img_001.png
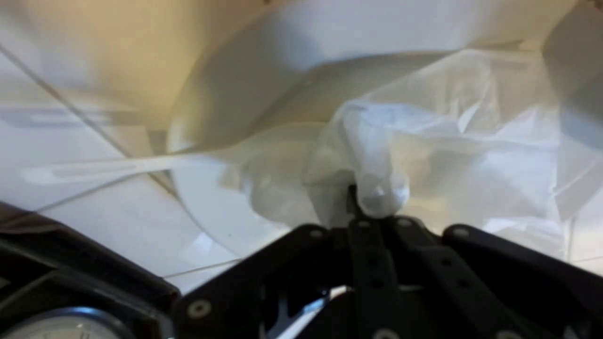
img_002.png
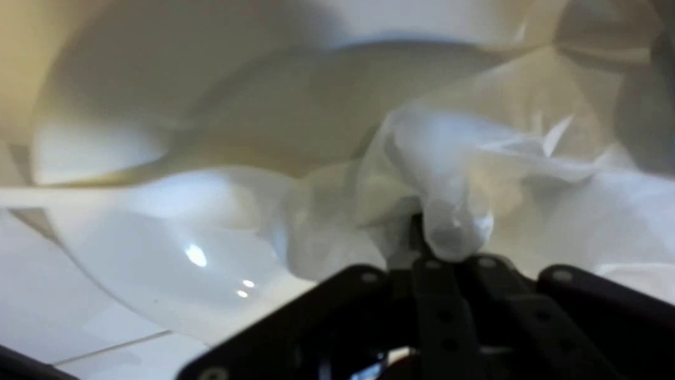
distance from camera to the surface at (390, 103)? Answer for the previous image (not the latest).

14.7 cm

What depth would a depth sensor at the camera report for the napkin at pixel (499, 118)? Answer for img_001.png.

15.4 cm

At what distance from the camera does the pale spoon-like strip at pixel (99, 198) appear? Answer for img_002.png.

16.9 cm

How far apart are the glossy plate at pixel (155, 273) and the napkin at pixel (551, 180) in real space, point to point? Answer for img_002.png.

16.2 cm

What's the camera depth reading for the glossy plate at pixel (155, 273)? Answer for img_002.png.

19.8 cm

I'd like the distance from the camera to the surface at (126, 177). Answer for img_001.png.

20.2 cm

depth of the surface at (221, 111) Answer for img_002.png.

15.1 cm

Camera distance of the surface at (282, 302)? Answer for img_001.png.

10.5 cm

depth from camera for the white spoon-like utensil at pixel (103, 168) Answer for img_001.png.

19.7 cm

